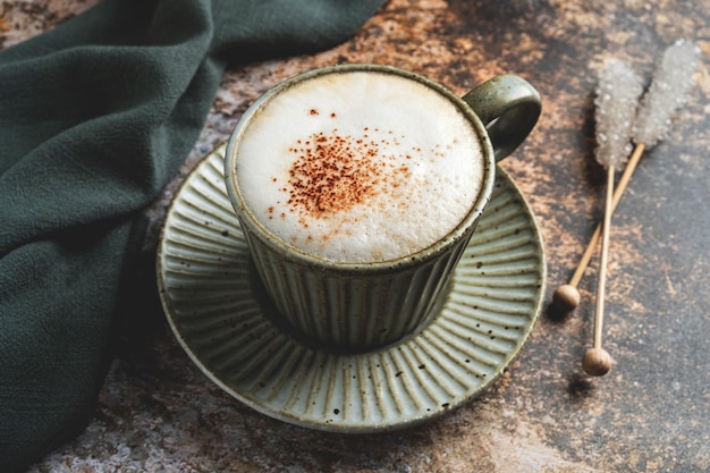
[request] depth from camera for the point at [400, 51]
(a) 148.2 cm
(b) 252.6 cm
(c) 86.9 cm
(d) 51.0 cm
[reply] (d)
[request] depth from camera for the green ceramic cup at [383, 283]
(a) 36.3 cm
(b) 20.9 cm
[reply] (a)
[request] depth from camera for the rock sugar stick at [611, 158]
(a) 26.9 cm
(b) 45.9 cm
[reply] (b)
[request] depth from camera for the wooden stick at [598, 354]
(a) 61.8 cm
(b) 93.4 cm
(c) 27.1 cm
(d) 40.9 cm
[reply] (d)
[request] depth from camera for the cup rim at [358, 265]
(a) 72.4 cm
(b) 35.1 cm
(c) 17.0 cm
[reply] (b)
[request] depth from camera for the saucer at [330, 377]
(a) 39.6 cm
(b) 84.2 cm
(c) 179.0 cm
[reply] (a)
